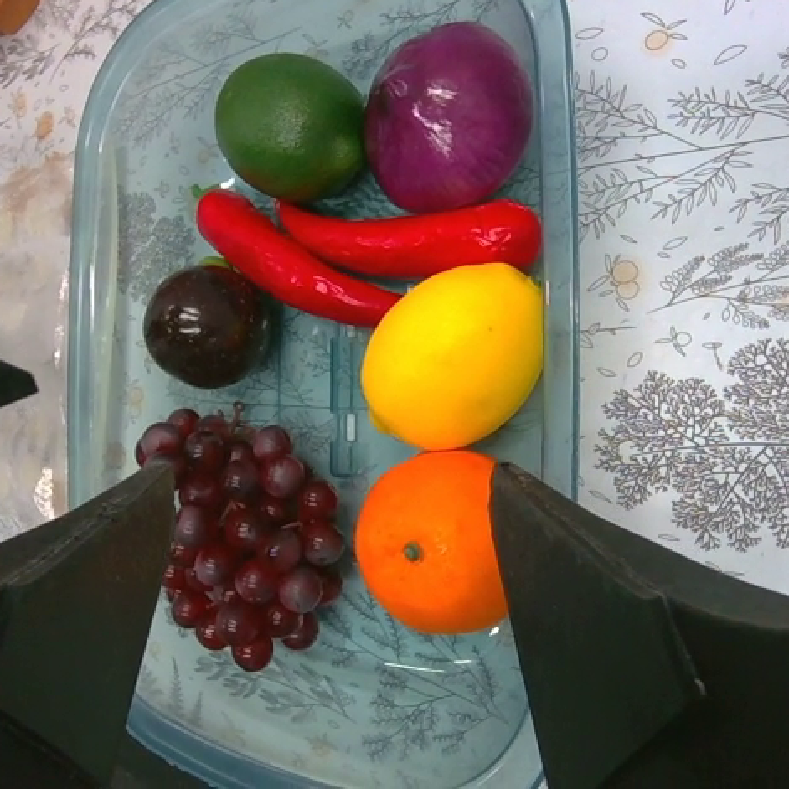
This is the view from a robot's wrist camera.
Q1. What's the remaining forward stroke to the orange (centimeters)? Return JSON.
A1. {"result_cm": 3.7}

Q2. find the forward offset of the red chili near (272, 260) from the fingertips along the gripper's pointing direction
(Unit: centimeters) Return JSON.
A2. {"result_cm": 17.4}

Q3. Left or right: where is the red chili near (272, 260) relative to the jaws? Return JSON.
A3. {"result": "left"}

